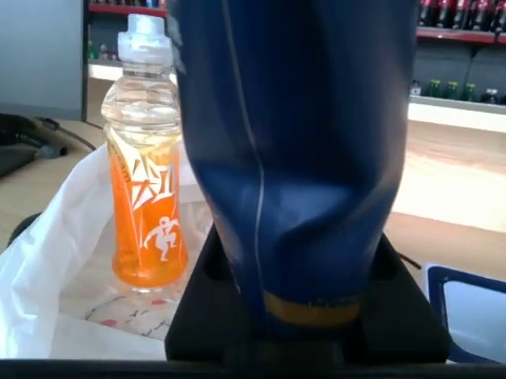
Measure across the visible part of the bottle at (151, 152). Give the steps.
Physical size ≈ 5.1 cm
Endpoints: (109, 156), (176, 151)
Apparent size = √((176 − 109)² + (156 − 151)²) = 67 px
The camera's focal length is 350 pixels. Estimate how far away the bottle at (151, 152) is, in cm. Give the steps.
Distance = focal length × physical size ÷ apparent size = 350 × 5.1 ÷ 67 = 26.6 cm
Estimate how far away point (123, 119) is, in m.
0.253
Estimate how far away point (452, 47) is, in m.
1.561
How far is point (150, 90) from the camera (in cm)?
25.4
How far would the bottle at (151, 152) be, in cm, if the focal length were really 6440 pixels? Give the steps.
Distance = focal length × physical size ÷ apparent size = 6440 × 5.1 ÷ 67 = 490.2 cm
